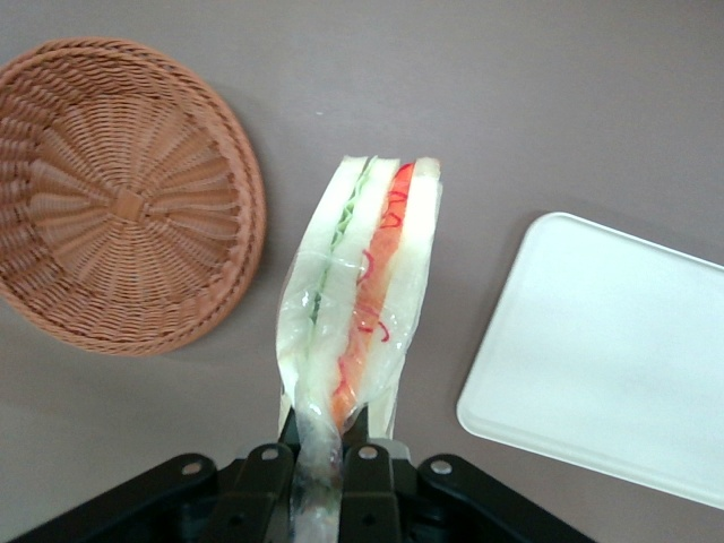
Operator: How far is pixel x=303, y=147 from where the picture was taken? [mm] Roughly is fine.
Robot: Approx. 444 mm
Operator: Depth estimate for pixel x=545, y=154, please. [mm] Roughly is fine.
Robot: Approx. 443 mm
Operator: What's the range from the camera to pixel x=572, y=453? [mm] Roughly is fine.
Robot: Approx. 511 mm
